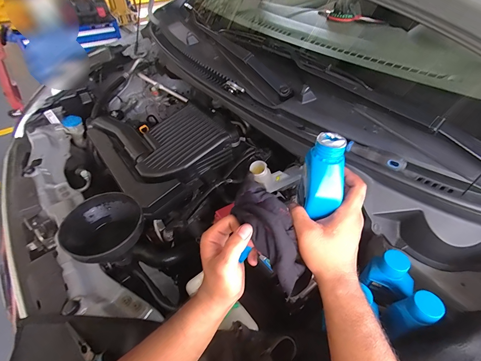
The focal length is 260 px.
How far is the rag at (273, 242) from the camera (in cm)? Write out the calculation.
Opposite edges: (241, 182), (307, 283)
True span ≈ 14.9 cm
Span in pixels = √((307 − 241)² + (283 − 182)²) = 121 px
Depth = focal length × true span ÷ span in pixels = 260 × 14.9 ÷ 121 = 32.0 cm
